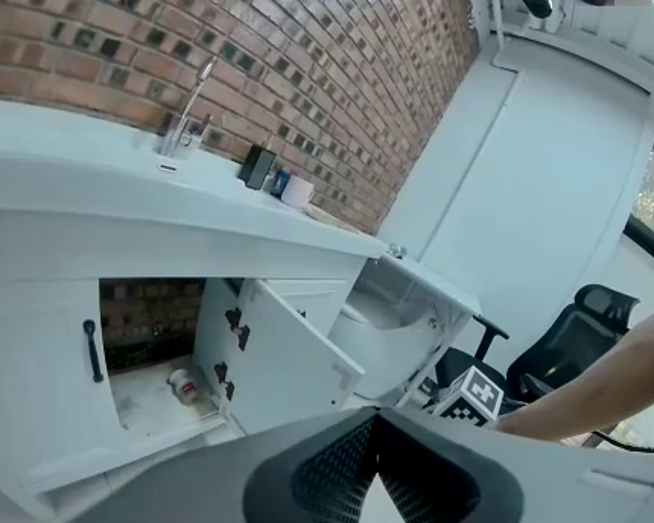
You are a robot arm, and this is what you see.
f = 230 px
The estimated depth of the spot at (419,146) from the camera is 143 centimetres.
Between the spot at (283,297) and the spot at (575,248), the one lying at greater depth is the spot at (575,248).
Of the spot at (396,301) and the spot at (338,345), the camera is farther from the spot at (396,301).
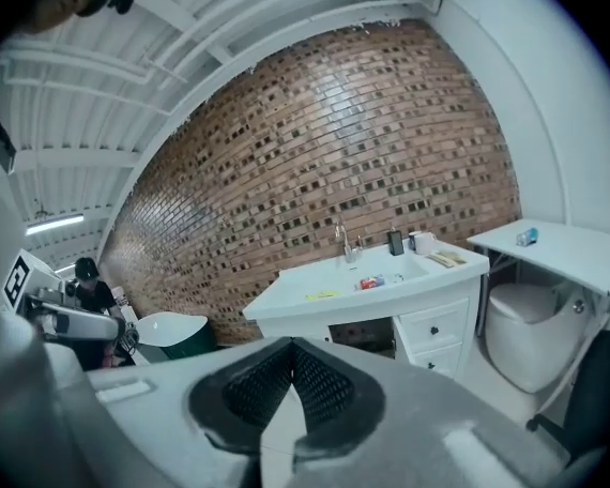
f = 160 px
The estimated depth of the spot at (421,220) from the camera is 86 centimetres.
Of the spot at (148,270) and the spot at (431,284), the camera is farther from the spot at (148,270).
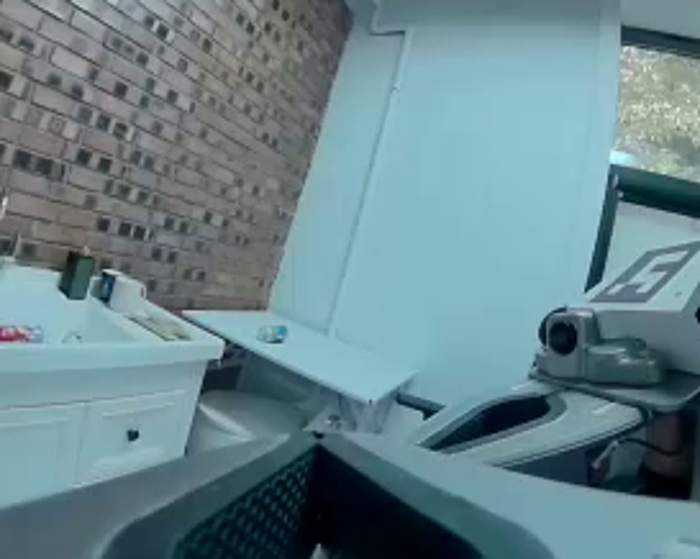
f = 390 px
The estimated depth of the spot at (583,39) from the camera is 143 centimetres.
Of the spot at (332,493) and the spot at (203,173), the camera is farther from the spot at (203,173).
